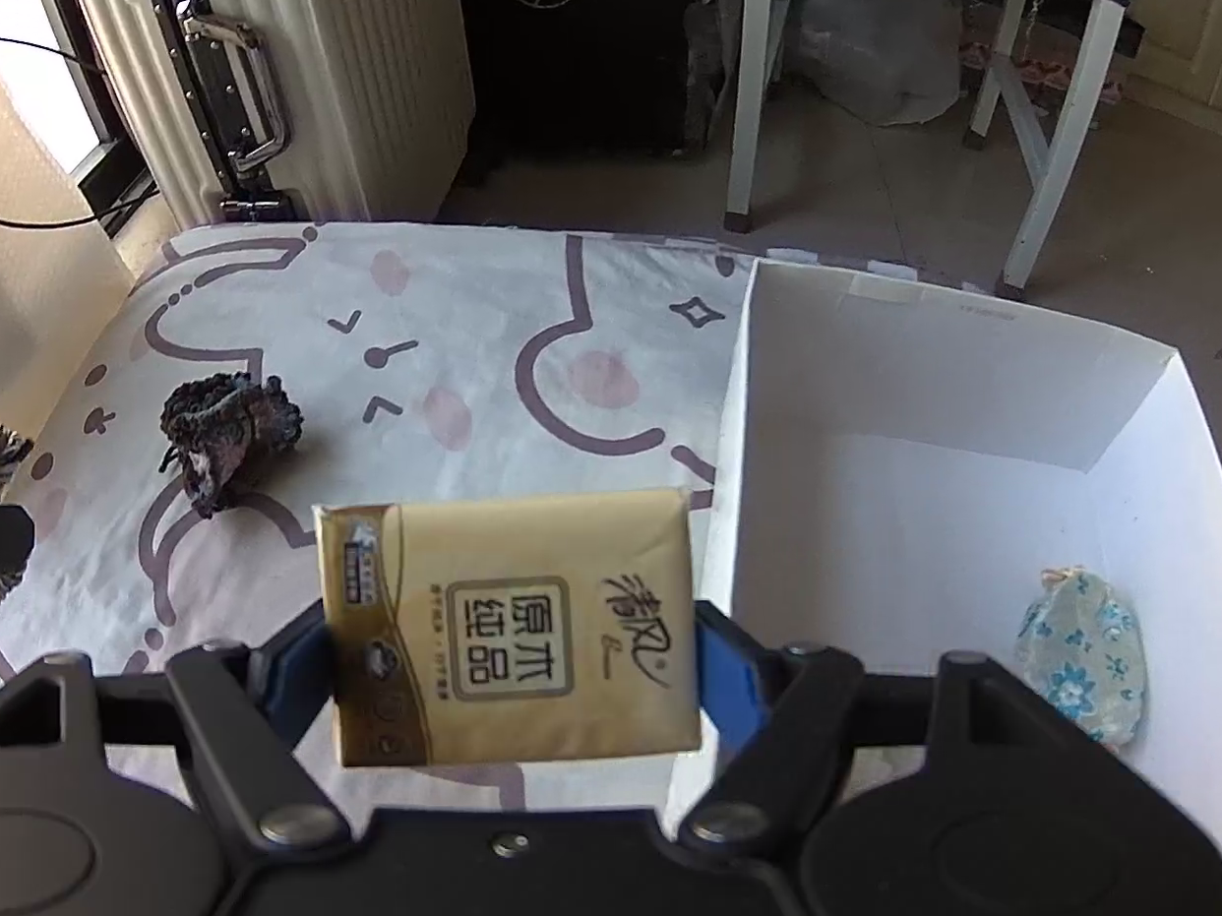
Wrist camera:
[request] What's the grasp width for the tan tissue pack? Round it. Write numbers in words.
[reply] Six centimetres.
[request] For my depth test, please say which of the white box at x=923, y=445 and the tan tissue pack is the farther object.
[reply] The white box.
[request] depth from camera for the blue floral pouch
Round it. Write numbers in words.
[reply] Twenty-seven centimetres.
